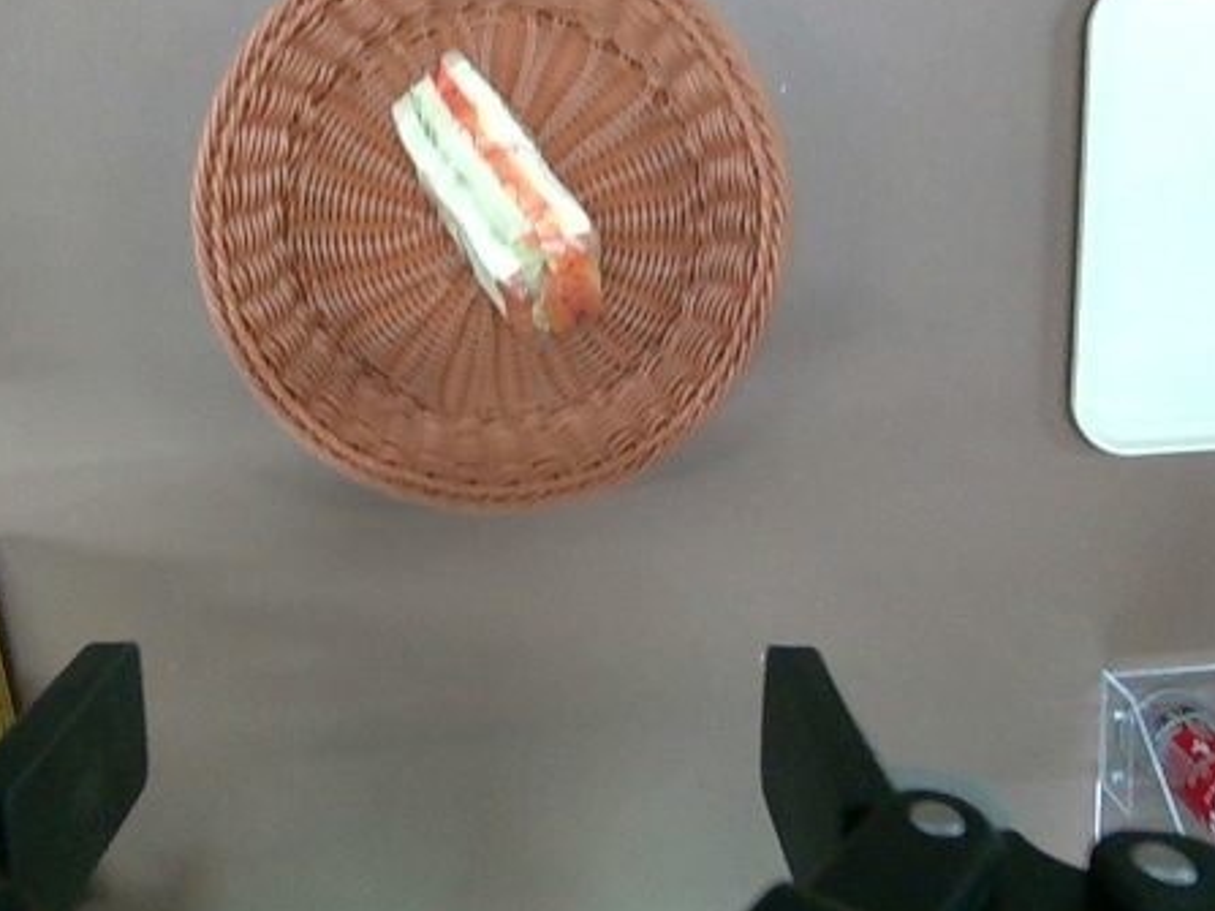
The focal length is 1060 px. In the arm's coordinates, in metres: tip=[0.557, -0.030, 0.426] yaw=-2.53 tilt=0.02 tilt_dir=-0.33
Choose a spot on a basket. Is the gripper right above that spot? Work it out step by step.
Basket: at (354, 322)
Spot straight below the gripper: (517, 332)
Error right in the image: about -0.090 m
Error up in the image: about -0.008 m
Image right, in the arm's axes = (cos(yaw), sin(yaw)) = (cos(-2.53), sin(-2.53)) = (-0.819, -0.574)
Image up, in the arm's axes = (-sin(yaw), cos(yaw)) = (0.574, -0.819)
Move = error right * image right + error up * image up = -0.090 * (-0.819, -0.574) + (-0.008) * (0.574, -0.819) = (0.069, 0.058) m
New position = tip + move = (0.557, -0.030) + (0.069, 0.058) = (0.626, 0.028) m
Distance to move = sqrt(0.069^2 + 0.058^2) = 0.090 m
Lined up (within 0.02 m)? 0.090 >= 0.02, so no
